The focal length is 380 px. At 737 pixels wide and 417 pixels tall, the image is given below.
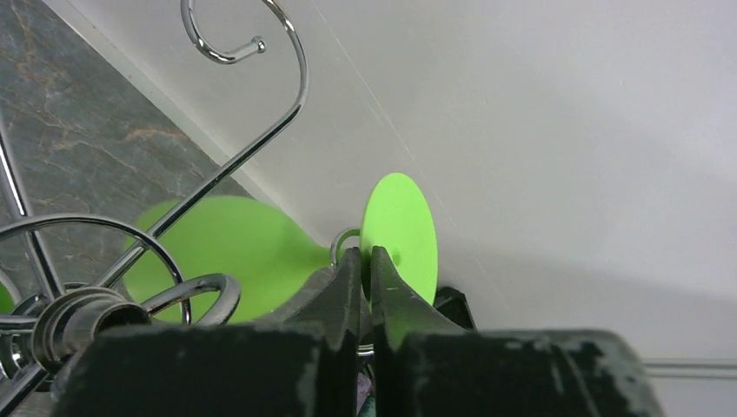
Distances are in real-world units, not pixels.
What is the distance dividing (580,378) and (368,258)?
0.105 meters

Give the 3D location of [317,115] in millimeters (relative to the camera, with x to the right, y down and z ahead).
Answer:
(-70, -116, 460)

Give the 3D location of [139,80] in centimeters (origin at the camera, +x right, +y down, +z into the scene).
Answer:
(-27.8, -15.3, 44.0)

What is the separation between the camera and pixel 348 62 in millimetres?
399

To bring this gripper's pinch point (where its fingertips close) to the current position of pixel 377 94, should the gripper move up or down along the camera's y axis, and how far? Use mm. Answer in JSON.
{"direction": "up", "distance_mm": 149}

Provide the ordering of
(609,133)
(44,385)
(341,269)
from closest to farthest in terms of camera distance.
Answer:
1. (44,385)
2. (341,269)
3. (609,133)

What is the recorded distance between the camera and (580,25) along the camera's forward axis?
330mm

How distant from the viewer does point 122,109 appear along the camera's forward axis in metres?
0.416

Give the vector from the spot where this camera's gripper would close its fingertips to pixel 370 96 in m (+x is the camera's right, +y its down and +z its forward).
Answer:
(-0.002, -0.147, 0.278)

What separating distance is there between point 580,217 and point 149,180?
0.538 metres

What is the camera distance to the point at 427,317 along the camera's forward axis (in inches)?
3.18

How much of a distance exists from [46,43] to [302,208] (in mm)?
353

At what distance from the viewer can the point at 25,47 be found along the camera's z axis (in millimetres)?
355

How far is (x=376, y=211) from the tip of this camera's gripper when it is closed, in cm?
1.9

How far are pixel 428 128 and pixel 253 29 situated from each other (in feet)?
0.718

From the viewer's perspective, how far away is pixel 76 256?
0.352m

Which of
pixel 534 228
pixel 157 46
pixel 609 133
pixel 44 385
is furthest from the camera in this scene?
pixel 534 228

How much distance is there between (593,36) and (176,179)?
469mm

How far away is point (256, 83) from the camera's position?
44.3 cm

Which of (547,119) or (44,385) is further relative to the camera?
(547,119)

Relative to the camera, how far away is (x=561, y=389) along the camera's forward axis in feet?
0.100

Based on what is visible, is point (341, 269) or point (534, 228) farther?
point (534, 228)

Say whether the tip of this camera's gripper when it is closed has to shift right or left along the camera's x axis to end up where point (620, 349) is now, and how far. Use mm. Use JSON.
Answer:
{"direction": "right", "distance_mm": 24}

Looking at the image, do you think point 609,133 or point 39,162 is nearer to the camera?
point 39,162

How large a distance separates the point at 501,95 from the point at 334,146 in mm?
213

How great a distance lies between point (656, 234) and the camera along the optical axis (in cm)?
49.2

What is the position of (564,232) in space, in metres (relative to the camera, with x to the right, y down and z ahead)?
(0.266, 0.032, 0.524)
